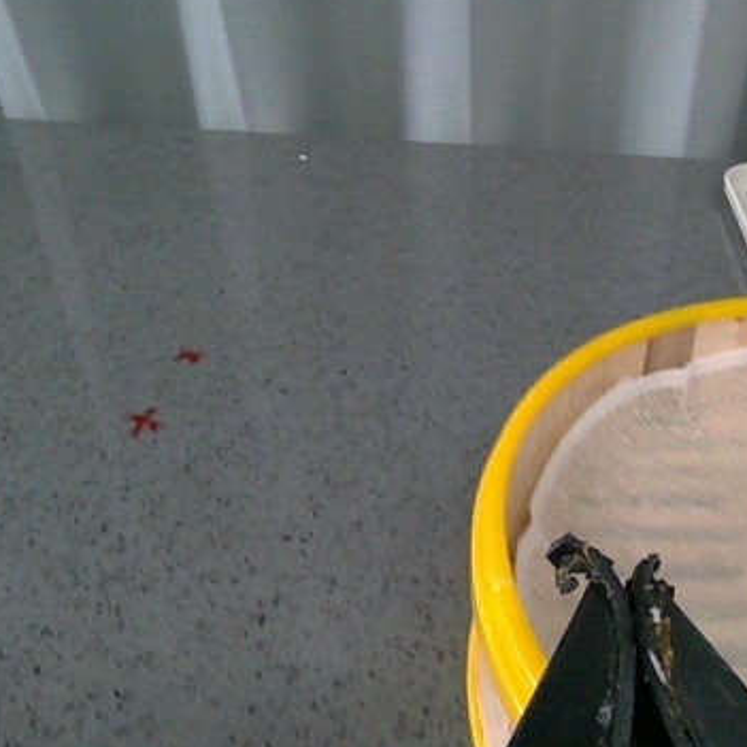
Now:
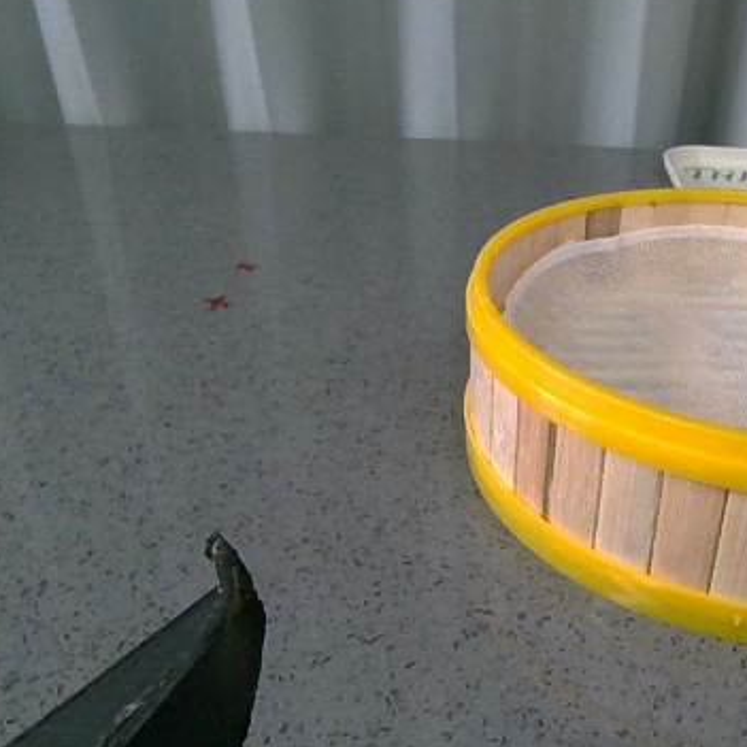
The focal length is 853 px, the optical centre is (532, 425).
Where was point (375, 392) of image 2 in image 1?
[343, 598]
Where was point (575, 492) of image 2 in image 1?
out of view
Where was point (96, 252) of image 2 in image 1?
[3, 325]
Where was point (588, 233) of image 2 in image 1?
[649, 364]
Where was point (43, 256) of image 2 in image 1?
out of view
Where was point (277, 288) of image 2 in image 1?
[227, 392]
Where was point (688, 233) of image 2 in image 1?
out of view
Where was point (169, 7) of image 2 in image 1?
out of view
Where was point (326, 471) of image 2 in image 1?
out of view
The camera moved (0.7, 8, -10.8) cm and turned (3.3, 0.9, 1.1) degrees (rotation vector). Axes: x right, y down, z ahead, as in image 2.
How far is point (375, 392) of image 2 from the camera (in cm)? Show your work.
Match in image 1: (343, 598)
Lens distortion: small
With the camera's turn undone = (343, 598) rotated by (-3.3, -0.9, -1.1) degrees = (330, 654)
Parallax in y = 654 - 392 = 262 px
Pixels from centre = 654 - 425 = 229 px
Depth = (focal length · move down - pixels from centre · move ahead) / parallax = (853 · 8 - 229 · (-10.8)) / 262 = (6824 - (-2473.2)) / 262 = 9297.2 / 262 = 35.5 cm
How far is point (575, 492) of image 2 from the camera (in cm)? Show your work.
Match in image 1: out of view, so can't triangulate
Depth by eye ≈ 24.4 cm
